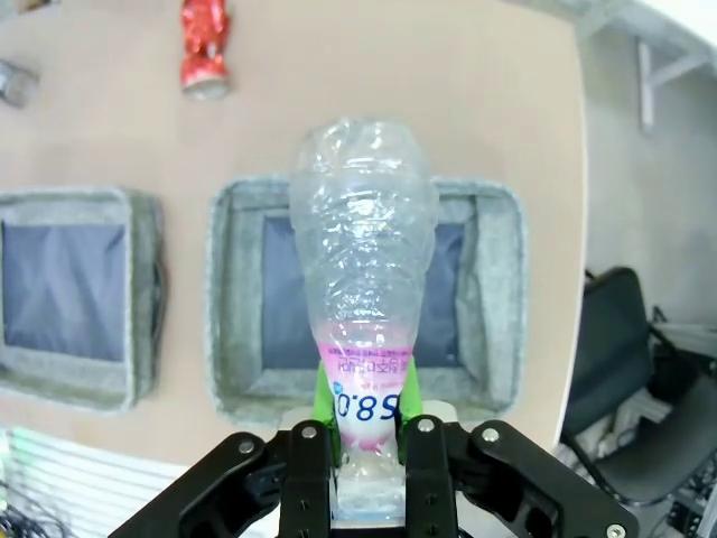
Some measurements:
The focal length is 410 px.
[request] How far apart, point to point, are the spot at pixel (651,352) and the spot at pixel (592,128)?
A: 159.9 cm
B: 95.8 cm
[reply] B
[request] Range to the spot at pixel (641,193)?
A: 318.9 cm
B: 147.0 cm
[reply] B
[request] distance camera the spot at pixel (183,152)
A: 40.6 cm
B: 20.2 cm
C: 10.1 cm
[reply] A
[request] Let me check the distance from the spot at pixel (85,469) to the spot at pixel (641,193).
A: 207.9 cm
B: 386.8 cm
C: 1339.0 cm
D: 719.7 cm
[reply] A
[request] Depth of the spot at pixel (651,352) from the viewer?
A: 101.3 cm
B: 169.2 cm
[reply] A
[request] Quick sanity check: the spot at pixel (366,246) more than 9 cm out from the camera?
A: Yes
B: No
[reply] A
[request] When you look at this picture and think about how far things are from the camera, which would you say is nearer, the spot at pixel (629,24) or the spot at pixel (85,469)?
A: the spot at pixel (85,469)
B: the spot at pixel (629,24)
[reply] A
[request] How far does the spot at pixel (592,128) lie from the point of view of this shot?
A: 143.5 cm
B: 68.8 cm
[reply] A
